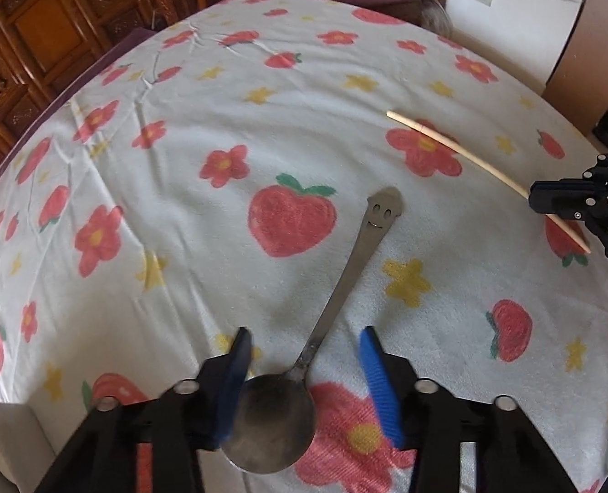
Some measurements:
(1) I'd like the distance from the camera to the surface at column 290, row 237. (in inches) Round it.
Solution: 6 in
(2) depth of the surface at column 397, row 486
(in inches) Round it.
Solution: 4 in
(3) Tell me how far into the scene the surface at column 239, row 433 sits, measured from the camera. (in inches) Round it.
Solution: 4 in
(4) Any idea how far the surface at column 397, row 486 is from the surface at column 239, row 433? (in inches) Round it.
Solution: 3 in
